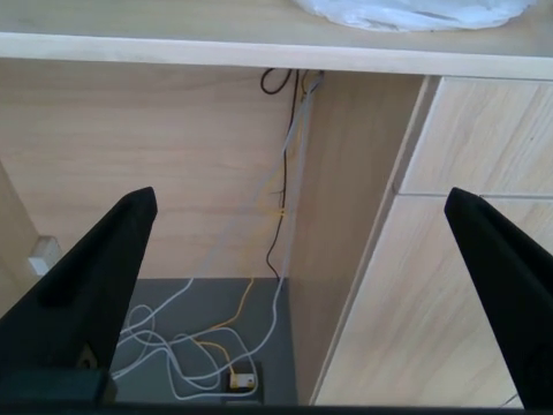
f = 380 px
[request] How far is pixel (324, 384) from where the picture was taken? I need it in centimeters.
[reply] About 75 cm.
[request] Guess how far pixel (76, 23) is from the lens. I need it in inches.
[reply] About 10 in.
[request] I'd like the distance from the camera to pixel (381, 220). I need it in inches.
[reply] About 18 in.
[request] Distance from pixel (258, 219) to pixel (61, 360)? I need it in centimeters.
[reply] About 102 cm.
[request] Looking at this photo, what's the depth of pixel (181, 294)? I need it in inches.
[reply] About 48 in.
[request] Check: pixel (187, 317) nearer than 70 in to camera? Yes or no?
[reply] Yes.
